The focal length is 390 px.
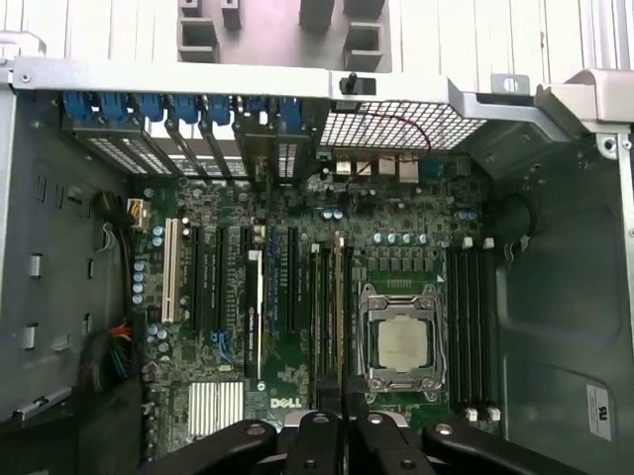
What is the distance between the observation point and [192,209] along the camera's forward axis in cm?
34.2

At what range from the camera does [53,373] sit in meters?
0.23

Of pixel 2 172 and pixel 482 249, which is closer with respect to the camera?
pixel 2 172

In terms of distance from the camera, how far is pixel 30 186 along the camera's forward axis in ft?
0.68

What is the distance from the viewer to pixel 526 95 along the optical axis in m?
0.23

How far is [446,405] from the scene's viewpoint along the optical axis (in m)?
0.34

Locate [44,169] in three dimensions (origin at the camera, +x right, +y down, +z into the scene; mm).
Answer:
(-153, -41, 217)

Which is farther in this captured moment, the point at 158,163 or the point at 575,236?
the point at 158,163

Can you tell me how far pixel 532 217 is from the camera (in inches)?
12.10

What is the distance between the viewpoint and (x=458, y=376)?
34.7cm

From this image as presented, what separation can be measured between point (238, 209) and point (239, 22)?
0.18 metres

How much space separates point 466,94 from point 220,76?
5.51 inches

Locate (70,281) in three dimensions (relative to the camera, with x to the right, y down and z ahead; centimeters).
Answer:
(-15.8, 2.5, 24.9)

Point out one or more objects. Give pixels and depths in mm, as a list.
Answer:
- processor socket (400, 342): 339 mm

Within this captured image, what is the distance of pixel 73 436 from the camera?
210 mm

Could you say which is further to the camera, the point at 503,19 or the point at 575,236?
the point at 503,19

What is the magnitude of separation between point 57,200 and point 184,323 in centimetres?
14.3

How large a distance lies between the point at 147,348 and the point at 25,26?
32.3 centimetres
